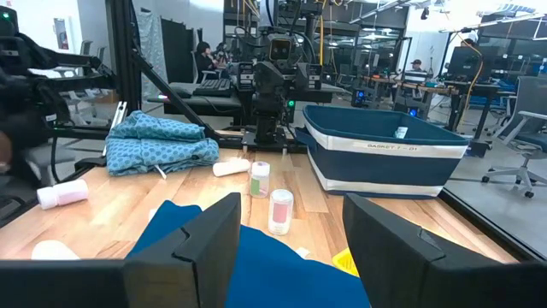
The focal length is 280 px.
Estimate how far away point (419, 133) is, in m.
0.660
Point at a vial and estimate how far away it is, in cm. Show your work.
Location: (282, 198)
Edges: (269, 211), (291, 213)
Span in the image = √((291 - 269)² + (213 - 211)²) = 22 px
Real span ≈ 3.2 cm
Depth = focal length × real span / span in the image = 280 × 3.2 / 22 = 40.7 cm
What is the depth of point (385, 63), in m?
5.132
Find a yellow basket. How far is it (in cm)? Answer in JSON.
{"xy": [343, 260], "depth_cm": 29.0}
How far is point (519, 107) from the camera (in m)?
2.708
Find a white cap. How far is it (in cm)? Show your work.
Location: (48, 200)
Edges: (45, 187), (50, 208)
Span in the image = √((50 - 45)² + (208 - 187)²) = 22 px
Real span ≈ 3.2 cm
Depth = focal length × real span / span in the image = 280 × 3.2 / 22 = 40.7 cm
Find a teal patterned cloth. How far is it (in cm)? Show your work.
Location: (150, 141)
Edges: (106, 144), (212, 139)
Span in the image = √((212 - 106)² + (144 - 139)²) = 106 px
Real span ≈ 23.1 cm
Depth = focal length × real span / span in the image = 280 × 23.1 / 106 = 61.0 cm
